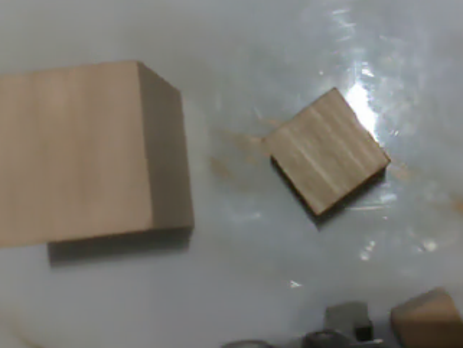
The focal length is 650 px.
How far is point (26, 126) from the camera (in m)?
0.19
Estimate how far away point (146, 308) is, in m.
0.23
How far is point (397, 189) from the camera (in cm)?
23.1
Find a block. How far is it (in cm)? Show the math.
Pixel: (81, 127)
Endpoints: (73, 68), (90, 236)
Apparent span = √((90 − 73)² + (236 − 68)²) = 169 px
True span ≈ 4.9 cm
Depth = focal length × true span ÷ apparent span = 650 × 4.9 ÷ 169 = 18.8 cm
